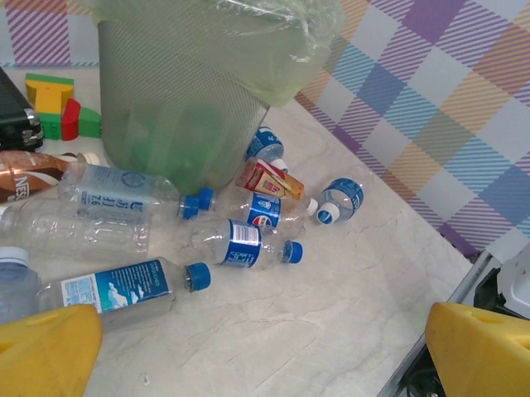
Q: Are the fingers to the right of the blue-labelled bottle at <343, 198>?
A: No.
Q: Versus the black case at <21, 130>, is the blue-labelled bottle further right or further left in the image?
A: Right.
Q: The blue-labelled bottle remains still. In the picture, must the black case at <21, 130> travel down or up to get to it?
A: Down.
